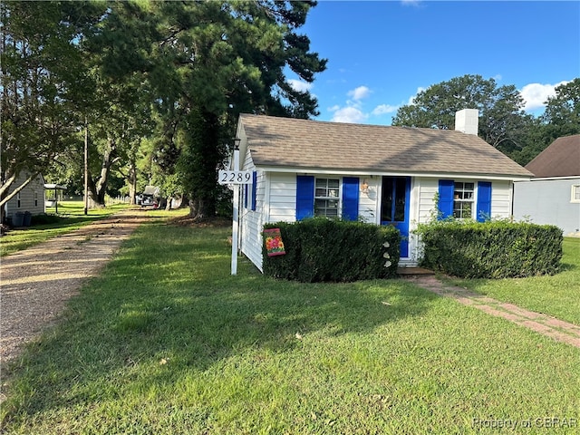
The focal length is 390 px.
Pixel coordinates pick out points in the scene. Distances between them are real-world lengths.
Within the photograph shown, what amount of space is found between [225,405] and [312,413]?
0.67m

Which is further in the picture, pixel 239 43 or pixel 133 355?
pixel 239 43

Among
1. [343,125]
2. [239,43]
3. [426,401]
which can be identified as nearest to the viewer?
[426,401]

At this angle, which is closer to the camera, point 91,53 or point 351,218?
point 351,218

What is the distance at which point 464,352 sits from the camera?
4.14 metres

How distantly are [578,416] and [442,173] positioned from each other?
703 centimetres

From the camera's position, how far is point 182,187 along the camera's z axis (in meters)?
21.1

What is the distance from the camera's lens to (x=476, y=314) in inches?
221

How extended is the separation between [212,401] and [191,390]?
0.80ft

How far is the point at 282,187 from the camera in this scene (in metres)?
8.49

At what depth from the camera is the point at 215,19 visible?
55.2 feet

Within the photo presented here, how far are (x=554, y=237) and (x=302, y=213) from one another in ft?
18.3

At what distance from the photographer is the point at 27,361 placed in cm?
369

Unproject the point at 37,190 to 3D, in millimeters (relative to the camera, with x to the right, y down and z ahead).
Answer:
(-15527, -1645, 24203)

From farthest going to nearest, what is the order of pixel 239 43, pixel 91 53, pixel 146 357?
pixel 239 43 > pixel 91 53 > pixel 146 357

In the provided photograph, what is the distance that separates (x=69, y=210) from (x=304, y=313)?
3592 cm

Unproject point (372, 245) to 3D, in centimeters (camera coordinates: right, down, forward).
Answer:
(162, 54, 771)

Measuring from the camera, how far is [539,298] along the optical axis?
6.59 m

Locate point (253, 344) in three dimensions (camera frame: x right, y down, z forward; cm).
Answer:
(-39, 136, 420)

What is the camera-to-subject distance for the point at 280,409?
9.83ft

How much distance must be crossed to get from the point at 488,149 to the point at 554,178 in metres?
13.2

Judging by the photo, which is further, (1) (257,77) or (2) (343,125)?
(1) (257,77)

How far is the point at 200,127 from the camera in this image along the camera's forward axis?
1970 centimetres
